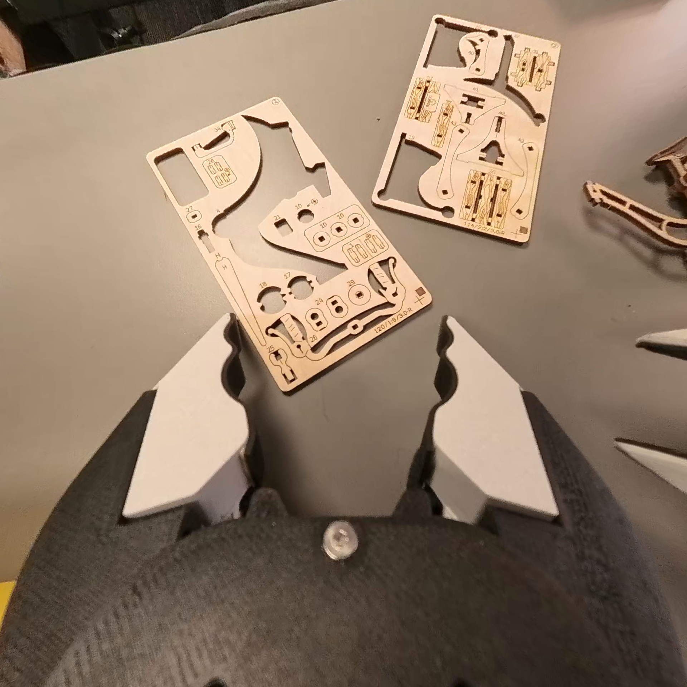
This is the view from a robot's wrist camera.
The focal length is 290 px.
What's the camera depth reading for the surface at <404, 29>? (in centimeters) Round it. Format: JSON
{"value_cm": 20}
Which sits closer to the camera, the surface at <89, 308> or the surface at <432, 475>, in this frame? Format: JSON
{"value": "surface at <432, 475>"}
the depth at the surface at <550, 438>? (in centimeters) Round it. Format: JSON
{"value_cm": 7}
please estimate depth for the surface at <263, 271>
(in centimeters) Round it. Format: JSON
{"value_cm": 15}
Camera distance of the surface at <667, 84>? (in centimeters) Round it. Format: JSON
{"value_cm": 19}
